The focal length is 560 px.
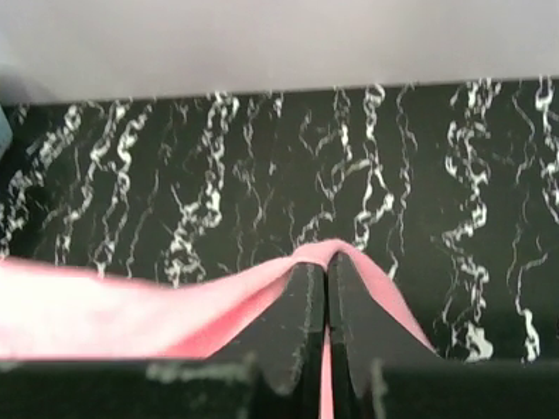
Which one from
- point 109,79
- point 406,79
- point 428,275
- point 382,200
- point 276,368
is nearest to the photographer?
point 276,368

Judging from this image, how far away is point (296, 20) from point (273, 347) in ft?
2.07

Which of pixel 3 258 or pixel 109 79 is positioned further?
pixel 109 79

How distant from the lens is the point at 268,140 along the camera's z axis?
0.74 meters

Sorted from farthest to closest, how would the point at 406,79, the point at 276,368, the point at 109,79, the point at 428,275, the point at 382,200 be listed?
the point at 109,79
the point at 406,79
the point at 382,200
the point at 428,275
the point at 276,368

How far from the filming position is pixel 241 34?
700 millimetres

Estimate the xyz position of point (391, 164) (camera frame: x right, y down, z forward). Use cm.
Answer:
(13.9, -5.5, 67.8)

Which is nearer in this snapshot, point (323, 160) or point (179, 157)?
point (323, 160)

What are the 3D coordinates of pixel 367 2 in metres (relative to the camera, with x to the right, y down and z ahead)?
(0.101, -0.239, 0.626)

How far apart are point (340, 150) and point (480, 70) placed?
21.2cm

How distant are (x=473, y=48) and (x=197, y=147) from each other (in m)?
0.38

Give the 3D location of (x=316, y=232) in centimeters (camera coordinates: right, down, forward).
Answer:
(4.4, 2.7, 65.8)

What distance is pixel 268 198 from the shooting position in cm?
69.8

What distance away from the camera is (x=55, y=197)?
78.3 cm

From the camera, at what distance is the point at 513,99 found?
68.3 cm

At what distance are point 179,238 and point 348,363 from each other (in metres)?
0.64

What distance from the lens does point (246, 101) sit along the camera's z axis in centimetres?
78.8

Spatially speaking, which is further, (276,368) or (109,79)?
(109,79)

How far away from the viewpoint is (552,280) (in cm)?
56.0

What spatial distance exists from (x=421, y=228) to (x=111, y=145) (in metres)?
0.45

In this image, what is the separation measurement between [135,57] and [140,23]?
6.6cm

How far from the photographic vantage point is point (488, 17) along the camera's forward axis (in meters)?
0.62

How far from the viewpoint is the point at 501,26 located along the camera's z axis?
626 millimetres
